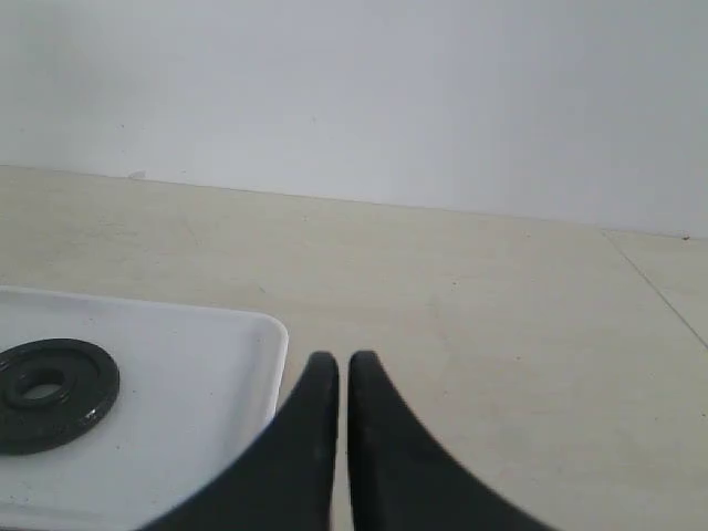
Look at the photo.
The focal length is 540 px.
| pixel (623, 416) distance from lens | 39.4 cm |
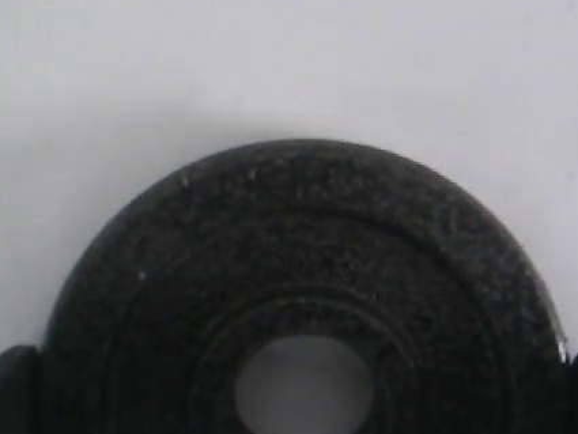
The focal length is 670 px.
| pixel (509, 188) distance from lens | 12.2 cm |
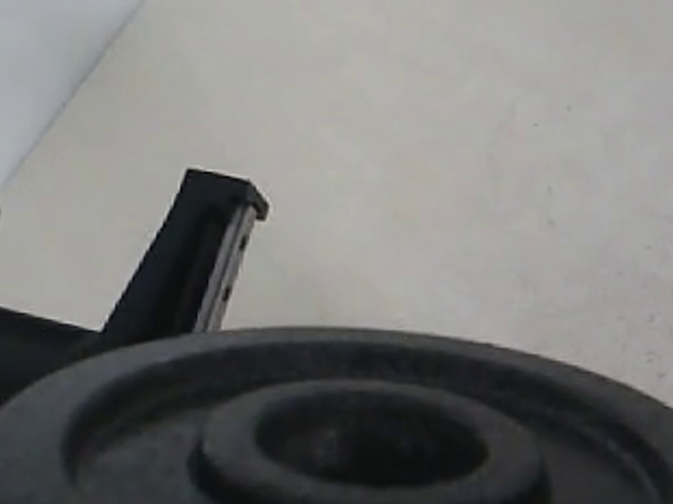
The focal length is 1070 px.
| pixel (370, 198) distance from lens | 58.2 cm |
